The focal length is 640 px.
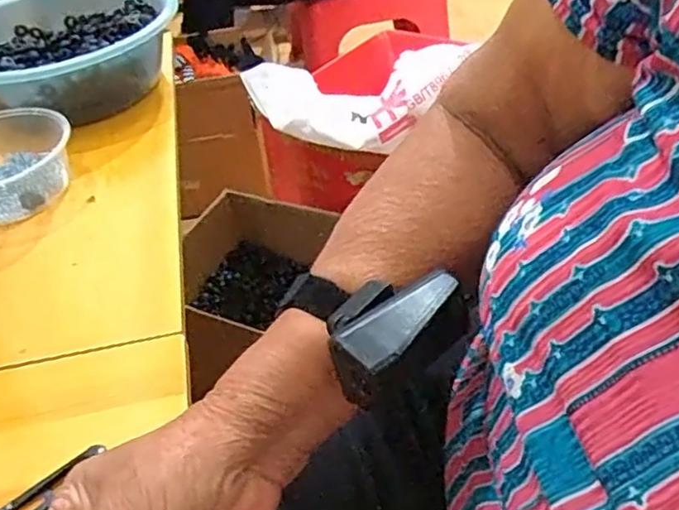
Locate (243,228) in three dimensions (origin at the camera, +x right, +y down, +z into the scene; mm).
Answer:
(-157, -42, 1031)

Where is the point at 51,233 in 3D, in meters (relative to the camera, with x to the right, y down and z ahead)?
(-0.260, -0.020, 0.563)

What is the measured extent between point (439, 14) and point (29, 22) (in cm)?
124.9

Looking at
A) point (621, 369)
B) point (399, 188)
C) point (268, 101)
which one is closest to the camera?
point (621, 369)

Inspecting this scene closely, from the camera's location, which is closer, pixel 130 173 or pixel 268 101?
pixel 130 173

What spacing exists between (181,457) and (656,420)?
0.18m

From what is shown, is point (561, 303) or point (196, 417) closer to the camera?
point (561, 303)

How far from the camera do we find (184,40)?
138.3cm

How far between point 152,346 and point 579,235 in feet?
1.08

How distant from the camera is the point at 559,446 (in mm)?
221

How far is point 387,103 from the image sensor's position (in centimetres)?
82.2

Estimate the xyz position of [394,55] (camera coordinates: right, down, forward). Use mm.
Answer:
(98, -364, 1185)

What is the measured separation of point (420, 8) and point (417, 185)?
1.58 metres

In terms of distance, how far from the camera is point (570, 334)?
0.21 metres

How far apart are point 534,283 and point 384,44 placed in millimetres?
1031

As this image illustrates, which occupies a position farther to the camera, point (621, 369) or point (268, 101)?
point (268, 101)

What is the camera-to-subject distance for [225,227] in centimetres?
101.6

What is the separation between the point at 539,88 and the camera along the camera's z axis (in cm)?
27.8

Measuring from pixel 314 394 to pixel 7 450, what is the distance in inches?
8.99

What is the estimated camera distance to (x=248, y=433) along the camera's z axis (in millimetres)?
274

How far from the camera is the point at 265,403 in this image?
279 mm

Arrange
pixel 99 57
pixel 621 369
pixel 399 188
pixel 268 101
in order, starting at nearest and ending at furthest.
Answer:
1. pixel 621 369
2. pixel 399 188
3. pixel 99 57
4. pixel 268 101

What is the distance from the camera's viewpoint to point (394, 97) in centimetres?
81.9
